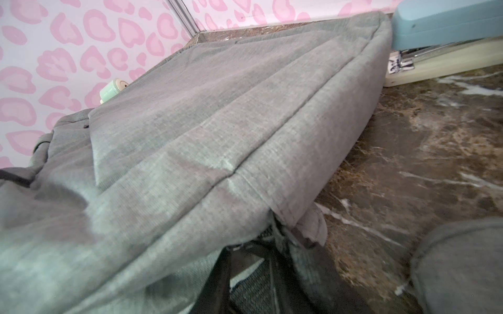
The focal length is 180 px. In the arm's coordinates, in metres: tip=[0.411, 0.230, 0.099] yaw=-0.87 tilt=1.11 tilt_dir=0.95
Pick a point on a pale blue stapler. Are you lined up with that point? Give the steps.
Pale blue stapler: at (441, 30)
Going straight down, the gripper lands at: (250, 258)
Error right in the image ≈ 0.163 m
Error up in the image ≈ 0.161 m
Image right, in the arm's axes = (cos(yaw), sin(yaw)) = (cos(-0.87), sin(-0.87)) = (0.645, -0.764)
Image up, in the arm's axes = (-sin(yaw), cos(yaw)) = (0.764, 0.645)
Move = error right * image right + error up * image up = 0.163 * (0.645, -0.764) + 0.161 * (0.764, 0.645) = (0.228, -0.021) m
New position = tip + move = (0.411, 0.230) + (0.228, -0.021) = (0.639, 0.209) m
Distance to move = sqrt(0.228^2 + (-0.021)^2) = 0.229 m
Lined up (within 0.02 m)? 0.229 >= 0.02, so no
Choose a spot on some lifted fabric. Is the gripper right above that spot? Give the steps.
Lifted fabric: at (190, 122)
Going straight down, the gripper lands at: (250, 258)
Error right in the image ≈ -0.022 m
Error up in the image ≈ 0.067 m
Image right, in the arm's axes = (cos(yaw), sin(yaw)) = (cos(-0.87), sin(-0.87)) = (0.645, -0.764)
Image up, in the arm's axes = (-sin(yaw), cos(yaw)) = (0.764, 0.645)
Move = error right * image right + error up * image up = -0.022 * (0.645, -0.764) + 0.067 * (0.764, 0.645) = (0.037, 0.060) m
New position = tip + move = (0.411, 0.230) + (0.037, 0.060) = (0.448, 0.290) m
Distance to move = sqrt(0.037^2 + 0.060^2) = 0.070 m
Lined up (within 0.02 m)? 0.070 >= 0.02, so no
